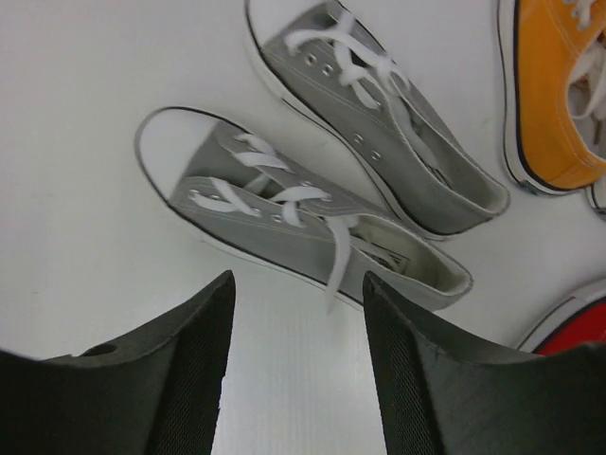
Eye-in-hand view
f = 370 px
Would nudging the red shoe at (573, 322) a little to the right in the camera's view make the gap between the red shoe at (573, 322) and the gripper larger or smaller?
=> larger
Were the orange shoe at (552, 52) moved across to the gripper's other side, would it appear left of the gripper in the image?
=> yes
